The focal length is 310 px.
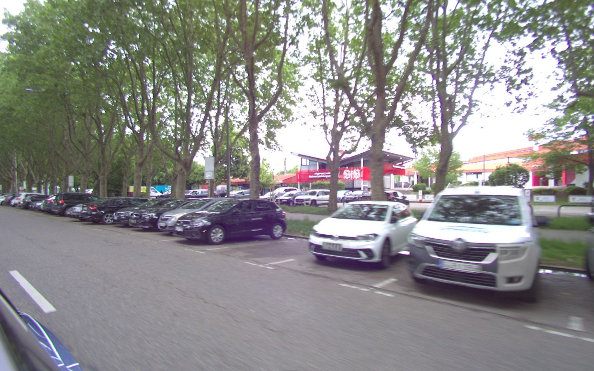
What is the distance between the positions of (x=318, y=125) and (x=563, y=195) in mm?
25627

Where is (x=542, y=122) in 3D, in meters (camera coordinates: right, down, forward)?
(24.24, -5.81, 29.95)

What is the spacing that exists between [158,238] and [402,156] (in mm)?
46996

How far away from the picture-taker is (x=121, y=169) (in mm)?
48682

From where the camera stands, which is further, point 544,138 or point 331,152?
point 544,138

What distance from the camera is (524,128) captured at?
31145 millimetres

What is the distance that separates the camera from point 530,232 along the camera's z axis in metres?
4.38

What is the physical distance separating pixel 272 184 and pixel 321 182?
22530 mm

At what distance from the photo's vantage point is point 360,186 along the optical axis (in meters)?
47.3

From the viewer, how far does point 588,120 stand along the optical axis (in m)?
25.8

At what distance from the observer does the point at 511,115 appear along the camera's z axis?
21120 mm

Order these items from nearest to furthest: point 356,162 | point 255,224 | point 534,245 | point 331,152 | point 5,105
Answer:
point 534,245, point 255,224, point 331,152, point 5,105, point 356,162

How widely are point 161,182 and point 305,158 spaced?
1670 inches

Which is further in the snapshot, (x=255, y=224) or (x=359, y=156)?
(x=359, y=156)

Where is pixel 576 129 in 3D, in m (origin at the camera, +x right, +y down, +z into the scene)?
(27.66, -5.16, 30.00)

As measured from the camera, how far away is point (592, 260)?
5.87 meters

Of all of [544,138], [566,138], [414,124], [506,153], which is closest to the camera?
[414,124]

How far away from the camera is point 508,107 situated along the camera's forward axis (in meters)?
21.0

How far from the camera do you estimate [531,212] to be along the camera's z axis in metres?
4.96

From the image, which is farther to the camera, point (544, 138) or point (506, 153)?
point (506, 153)

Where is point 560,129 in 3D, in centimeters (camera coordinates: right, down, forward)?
(2294, -456, 2641)

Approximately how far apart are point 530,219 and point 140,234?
12225 mm

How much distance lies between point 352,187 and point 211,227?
131 ft
